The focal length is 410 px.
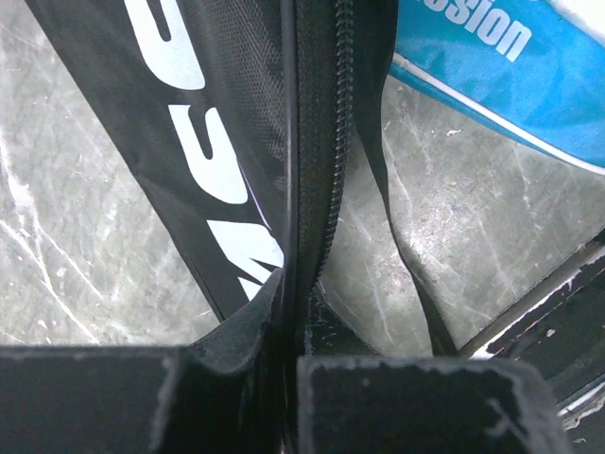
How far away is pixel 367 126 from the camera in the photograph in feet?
0.651

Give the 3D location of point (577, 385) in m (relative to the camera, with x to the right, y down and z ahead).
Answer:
(0.156, 0.090, 0.225)

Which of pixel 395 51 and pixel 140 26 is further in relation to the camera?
pixel 140 26

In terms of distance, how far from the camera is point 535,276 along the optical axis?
0.691 feet

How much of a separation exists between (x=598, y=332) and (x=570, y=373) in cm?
2.9

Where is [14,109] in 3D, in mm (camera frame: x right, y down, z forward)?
(-162, -66, 231)

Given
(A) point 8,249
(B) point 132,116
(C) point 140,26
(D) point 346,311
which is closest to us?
(C) point 140,26

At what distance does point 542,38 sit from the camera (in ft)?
0.531

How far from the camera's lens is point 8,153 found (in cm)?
24.2

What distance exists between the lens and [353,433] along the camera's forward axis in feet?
0.099

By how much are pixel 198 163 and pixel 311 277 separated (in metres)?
0.130

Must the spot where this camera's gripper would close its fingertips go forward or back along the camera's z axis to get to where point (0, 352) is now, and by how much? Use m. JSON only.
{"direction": "back", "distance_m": 0.114}

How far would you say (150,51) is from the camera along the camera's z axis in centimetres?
19.8

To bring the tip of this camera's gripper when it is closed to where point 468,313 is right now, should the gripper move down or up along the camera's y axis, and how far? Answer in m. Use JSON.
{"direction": "down", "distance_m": 0.030}

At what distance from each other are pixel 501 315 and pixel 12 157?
29.5 cm

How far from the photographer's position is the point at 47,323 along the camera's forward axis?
11.09 inches

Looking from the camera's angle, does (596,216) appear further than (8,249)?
No

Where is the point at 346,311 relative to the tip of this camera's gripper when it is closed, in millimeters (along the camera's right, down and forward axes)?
(28, 31, 88)

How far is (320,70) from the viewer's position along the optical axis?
0.093 meters

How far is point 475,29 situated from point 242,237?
149mm

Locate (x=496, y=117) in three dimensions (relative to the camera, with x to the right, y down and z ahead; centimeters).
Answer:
(8.4, -4.7, 17.4)

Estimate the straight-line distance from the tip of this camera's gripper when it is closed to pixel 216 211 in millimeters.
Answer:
92

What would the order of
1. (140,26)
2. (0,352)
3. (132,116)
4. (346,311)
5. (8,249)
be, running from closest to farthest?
(0,352) → (140,26) → (132,116) → (346,311) → (8,249)

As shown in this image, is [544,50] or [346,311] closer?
[544,50]

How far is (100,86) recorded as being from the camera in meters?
0.215

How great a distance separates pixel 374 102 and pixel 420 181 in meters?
0.046

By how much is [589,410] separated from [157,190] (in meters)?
0.274
